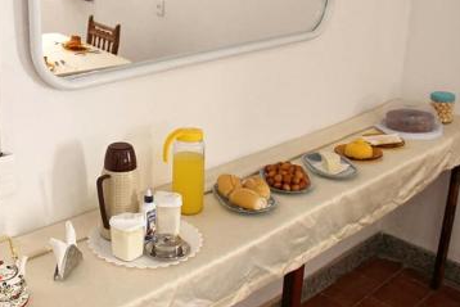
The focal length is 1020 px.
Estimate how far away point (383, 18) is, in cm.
392.1
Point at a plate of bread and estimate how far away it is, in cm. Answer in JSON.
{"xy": [244, 194], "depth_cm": 306.4}
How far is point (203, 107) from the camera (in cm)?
327.0
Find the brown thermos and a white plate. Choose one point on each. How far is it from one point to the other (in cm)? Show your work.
Brown thermos: pixel (117, 184), depth: about 285.6 cm
White plate: pixel (145, 260), depth: about 280.5 cm
Offset in the image plane: about 22.1 cm
Depth offset = 285.6 - 280.5 = 5.1 cm
Distance = sqrt(offset in the image plane^2 + depth offset^2) = sqrt(22.1^2 + 5.1^2) = 22.7 cm
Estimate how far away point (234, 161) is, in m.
3.462
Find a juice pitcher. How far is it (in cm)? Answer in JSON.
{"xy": [186, 167], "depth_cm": 303.2}
